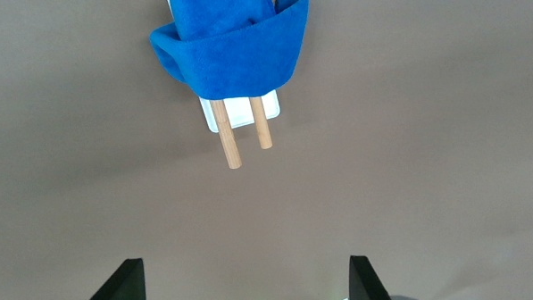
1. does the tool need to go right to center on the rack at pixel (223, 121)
no
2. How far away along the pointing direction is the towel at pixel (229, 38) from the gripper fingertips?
Depth-wise, along the approach, the towel at pixel (229, 38) lies in front of the fingers by 18.2 cm.
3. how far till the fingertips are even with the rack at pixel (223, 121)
The forward distance from the fingertips along the tool axis to the rack at pixel (223, 121) is 21.2 cm.
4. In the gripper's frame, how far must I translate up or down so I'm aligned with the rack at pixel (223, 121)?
For the arm to point straight at the rack at pixel (223, 121), its up/down shift in the gripper's own frame is 5.5 cm up.
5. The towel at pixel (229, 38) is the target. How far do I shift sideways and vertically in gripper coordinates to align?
To center the towel at pixel (229, 38) on the tool axis, the gripper moves 3.0 cm to the left and 13.7 cm up.
